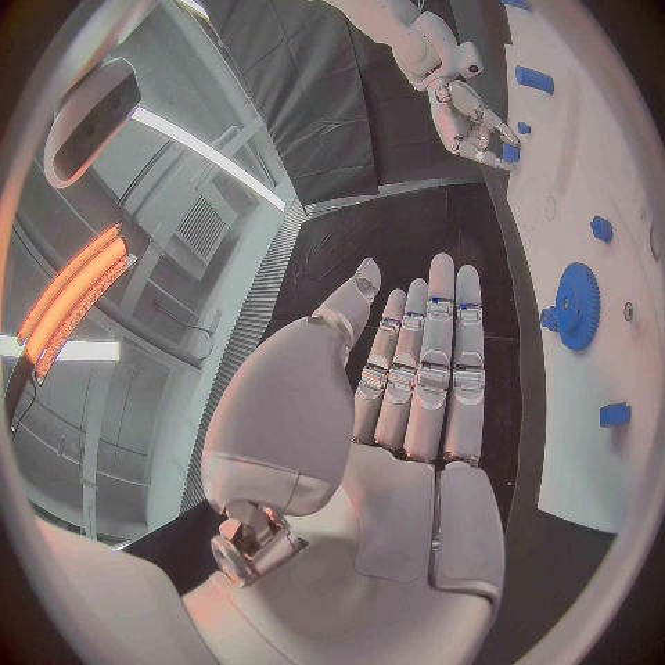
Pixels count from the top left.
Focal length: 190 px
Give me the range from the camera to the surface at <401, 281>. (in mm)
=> That's 856 mm.
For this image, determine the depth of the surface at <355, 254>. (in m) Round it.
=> 1.05 m from the camera.
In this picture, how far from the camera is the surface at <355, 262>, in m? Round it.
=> I'd estimate 1.03 m.
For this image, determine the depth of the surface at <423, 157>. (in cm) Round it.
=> 89 cm or so.
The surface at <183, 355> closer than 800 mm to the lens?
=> No
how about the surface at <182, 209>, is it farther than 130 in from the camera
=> No
